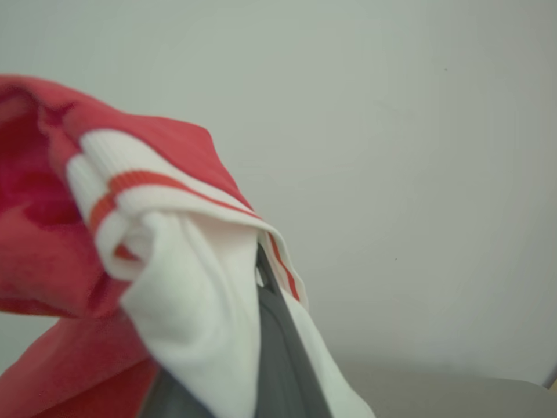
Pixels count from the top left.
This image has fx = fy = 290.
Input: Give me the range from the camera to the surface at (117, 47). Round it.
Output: 44 cm
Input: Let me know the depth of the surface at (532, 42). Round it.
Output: 59 cm
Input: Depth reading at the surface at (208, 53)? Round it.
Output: 47 cm
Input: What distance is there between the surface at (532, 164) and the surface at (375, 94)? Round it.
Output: 40 cm
